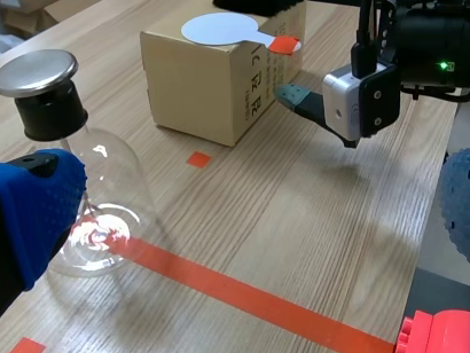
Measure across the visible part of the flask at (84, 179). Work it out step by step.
Physical span ≈ 16.2 cm
Opposite edges: (44, 50), (112, 268)
Span in the image = √((112 - 44)² + (268 - 50)²) = 228 px
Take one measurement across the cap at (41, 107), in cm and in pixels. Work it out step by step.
Physical span ≈ 5.5 cm
Opposite edges: (31, 53), (48, 141)
Span in the image = √((48 - 31)² + (141 - 53)²) = 90 px
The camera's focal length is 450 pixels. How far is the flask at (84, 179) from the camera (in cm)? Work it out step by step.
Distance from the camera = focal length × physical span / span in the image = 450 × 16.2 / 228 = 32.0 cm
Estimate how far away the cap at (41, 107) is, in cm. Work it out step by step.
Distance from the camera = focal length × physical span / span in the image = 450 × 5.5 / 90 = 27.5 cm
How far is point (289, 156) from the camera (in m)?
0.43
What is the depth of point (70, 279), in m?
0.33
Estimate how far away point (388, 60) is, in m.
0.28
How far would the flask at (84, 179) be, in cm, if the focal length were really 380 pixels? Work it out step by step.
Distance from the camera = focal length × physical span / span in the image = 380 × 16.2 / 228 = 27.0 cm
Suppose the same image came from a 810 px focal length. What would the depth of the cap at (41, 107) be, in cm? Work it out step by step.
Distance from the camera = focal length × physical span / span in the image = 810 × 5.5 / 90 = 49.5 cm
